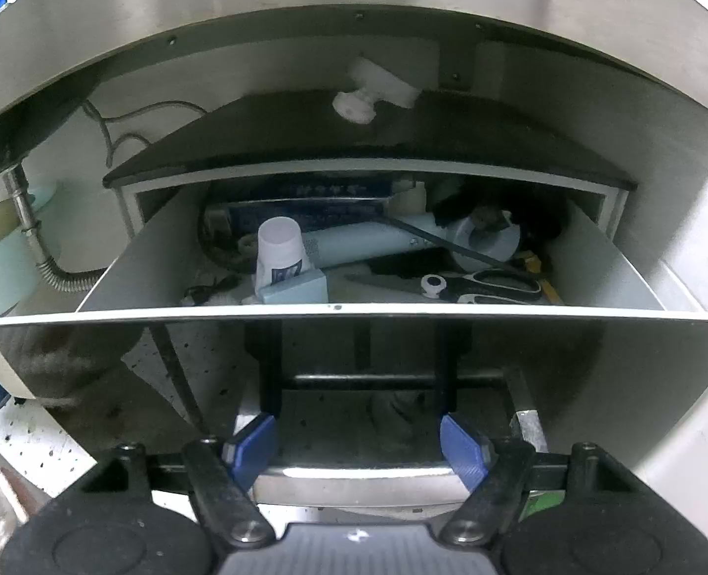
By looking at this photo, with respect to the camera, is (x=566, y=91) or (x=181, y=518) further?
(x=566, y=91)

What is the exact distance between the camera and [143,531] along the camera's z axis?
0.05 meters

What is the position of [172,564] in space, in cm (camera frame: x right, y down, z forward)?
(-3.0, 4.2, 4.0)

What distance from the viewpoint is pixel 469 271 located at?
0.41m

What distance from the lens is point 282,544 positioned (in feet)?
0.16

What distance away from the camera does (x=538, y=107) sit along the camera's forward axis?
1.576ft

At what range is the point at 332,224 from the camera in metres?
0.43

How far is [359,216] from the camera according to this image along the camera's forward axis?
42.7 cm

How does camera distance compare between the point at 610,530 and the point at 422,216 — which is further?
the point at 422,216

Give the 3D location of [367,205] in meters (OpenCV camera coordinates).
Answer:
(0.016, -0.096, 0.424)

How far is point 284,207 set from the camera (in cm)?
42.4

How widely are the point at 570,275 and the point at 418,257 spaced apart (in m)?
0.18

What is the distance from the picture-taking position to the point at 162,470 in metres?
0.08

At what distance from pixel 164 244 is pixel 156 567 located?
14.01 inches

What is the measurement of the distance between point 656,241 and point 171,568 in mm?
401

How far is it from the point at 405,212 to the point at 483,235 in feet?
0.32

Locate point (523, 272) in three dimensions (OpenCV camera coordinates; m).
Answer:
(0.198, -0.022, 0.401)

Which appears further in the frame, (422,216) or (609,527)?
(422,216)

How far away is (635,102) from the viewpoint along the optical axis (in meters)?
0.26

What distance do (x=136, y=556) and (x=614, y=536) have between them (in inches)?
3.30

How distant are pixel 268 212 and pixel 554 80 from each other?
17.48 inches
